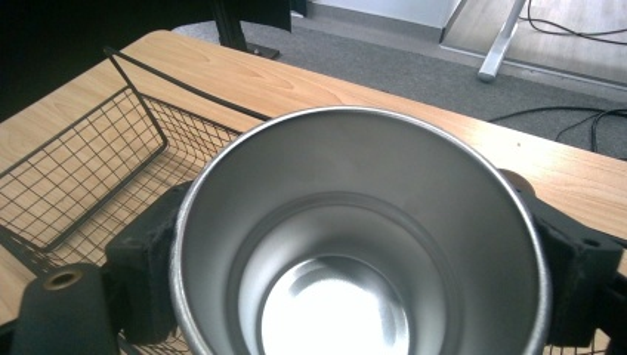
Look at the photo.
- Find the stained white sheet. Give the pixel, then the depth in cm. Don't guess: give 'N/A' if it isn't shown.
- N/A
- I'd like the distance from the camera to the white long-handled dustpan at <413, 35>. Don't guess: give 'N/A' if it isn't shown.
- N/A
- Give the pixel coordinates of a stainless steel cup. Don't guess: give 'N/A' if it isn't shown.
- <358, 237>
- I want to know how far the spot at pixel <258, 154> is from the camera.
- 8.2 centimeters
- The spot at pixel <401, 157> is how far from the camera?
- 8.6 centimeters
